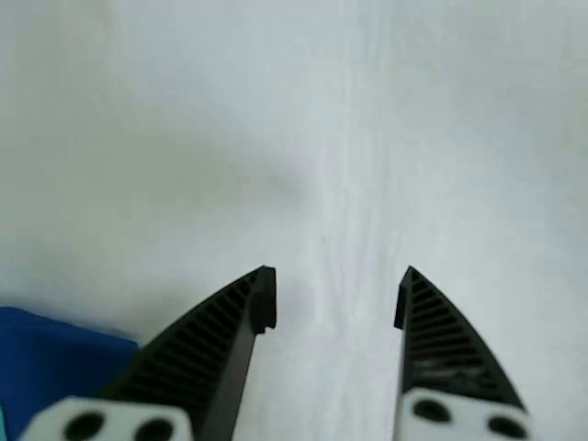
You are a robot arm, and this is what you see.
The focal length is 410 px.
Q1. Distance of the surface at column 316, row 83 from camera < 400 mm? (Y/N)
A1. Y.

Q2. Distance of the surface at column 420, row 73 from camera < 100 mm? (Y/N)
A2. N.

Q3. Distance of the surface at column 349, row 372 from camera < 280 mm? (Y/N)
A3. Y.

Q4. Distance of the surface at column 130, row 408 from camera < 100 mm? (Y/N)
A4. Y.

